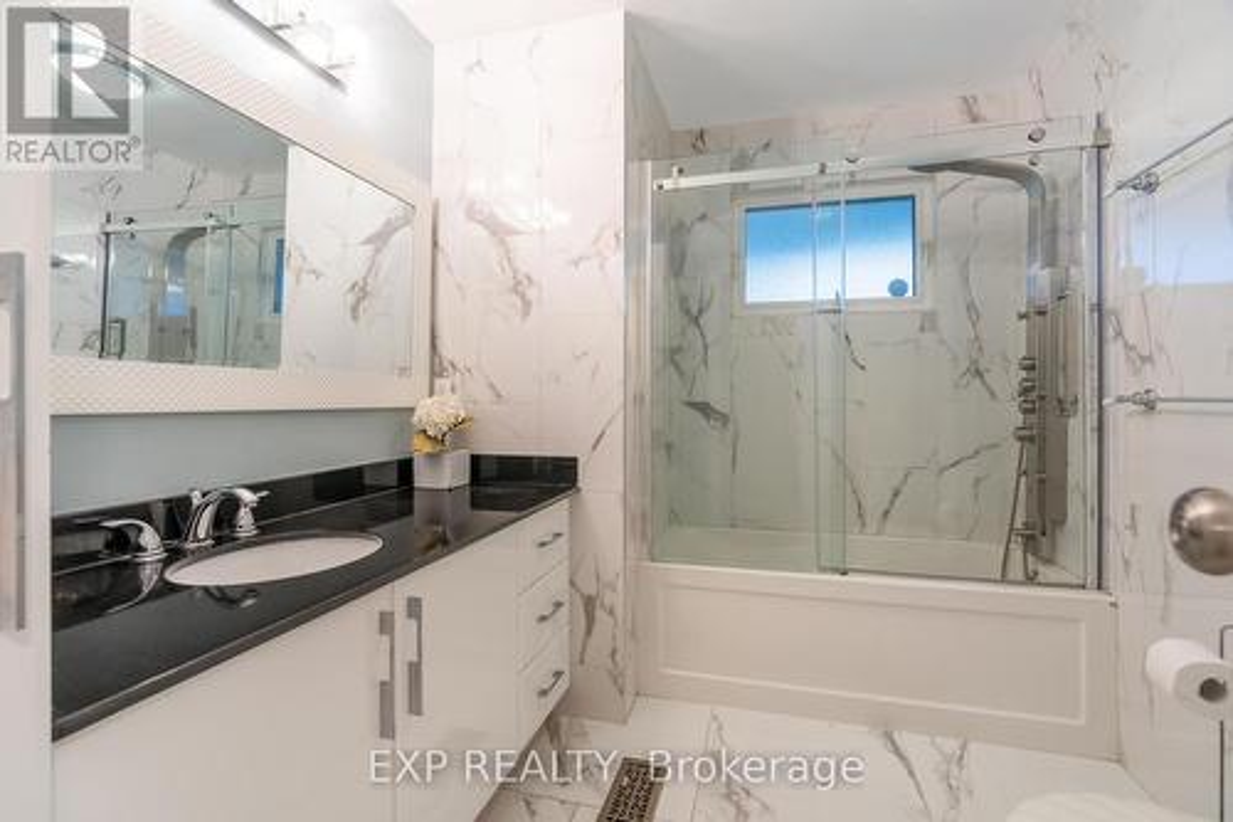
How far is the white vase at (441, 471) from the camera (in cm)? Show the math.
Edge pixels: (412, 469), (471, 469)
Real size ≈ 19.2 cm
Apparent size = 471 - 412 = 59 px
Focal length ≈ 570 px
Depth = focal length * real size / apparent size = 570 * 19.2 / 59 = 185.5 cm
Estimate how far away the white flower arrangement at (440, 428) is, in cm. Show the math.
Edge pixels: (436, 395), (436, 453)
Real size ≈ 19.0 cm
Apparent size = 453 - 395 = 58 px
Depth = focal length * real size / apparent size = 570 * 19.0 / 58 = 186.7 cm
